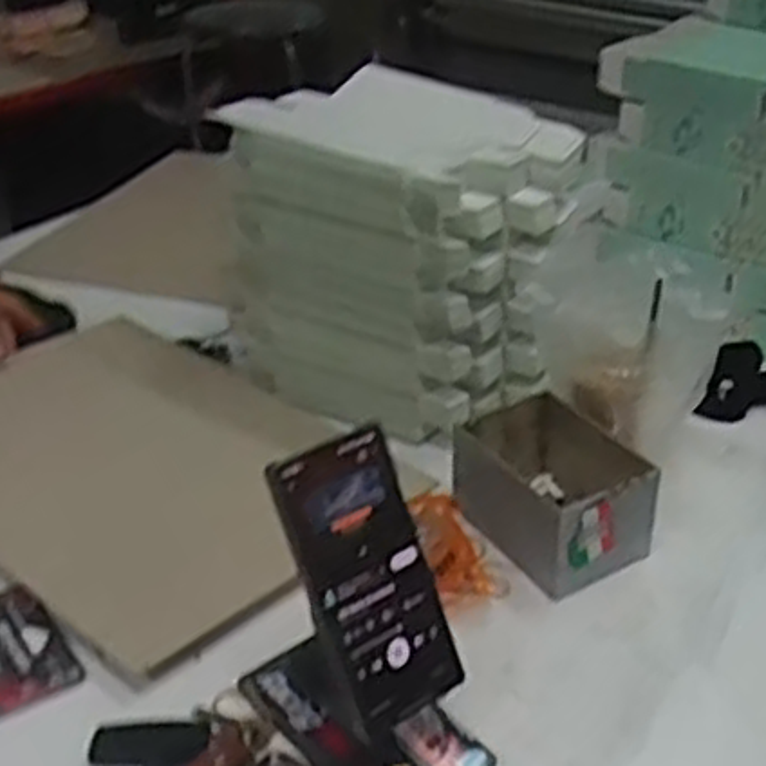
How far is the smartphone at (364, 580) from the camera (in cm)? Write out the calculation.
Edges: (319, 444), (412, 713)
True size parallel to the image plane ≈ 16.1 cm
Apparent size = √((412 - 319)² + (713 - 444)²) = 285 px
Focal length ≈ 1090 px
Distance = focal length × true size / apparent size = 1090 × 16.1 / 285 = 61.6 cm
